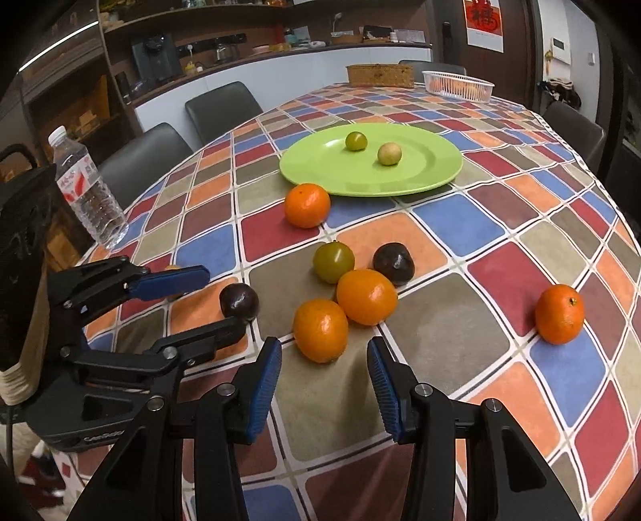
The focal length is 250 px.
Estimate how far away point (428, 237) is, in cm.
18.7
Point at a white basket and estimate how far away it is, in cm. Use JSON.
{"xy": [457, 86], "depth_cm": 53.9}
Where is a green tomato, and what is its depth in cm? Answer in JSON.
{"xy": [333, 261], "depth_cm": 15.8}
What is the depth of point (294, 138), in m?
0.394
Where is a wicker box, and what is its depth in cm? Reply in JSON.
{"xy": [379, 76], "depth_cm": 69.7}
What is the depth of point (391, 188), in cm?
21.0
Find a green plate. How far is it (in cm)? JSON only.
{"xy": [321, 168], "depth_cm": 27.7}
